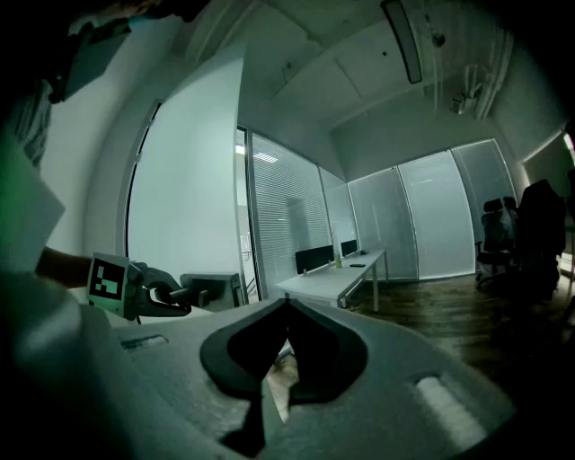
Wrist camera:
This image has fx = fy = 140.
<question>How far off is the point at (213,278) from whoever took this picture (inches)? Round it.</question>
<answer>About 8 inches.</answer>
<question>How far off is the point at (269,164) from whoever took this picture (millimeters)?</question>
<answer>About 1334 millimeters.</answer>
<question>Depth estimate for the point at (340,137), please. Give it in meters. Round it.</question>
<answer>About 2.70 meters.</answer>
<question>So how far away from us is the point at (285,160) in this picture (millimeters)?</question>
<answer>About 1516 millimeters.</answer>
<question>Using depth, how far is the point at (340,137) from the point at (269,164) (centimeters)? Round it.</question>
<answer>About 246 centimeters.</answer>
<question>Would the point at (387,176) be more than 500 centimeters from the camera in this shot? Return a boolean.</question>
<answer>False</answer>
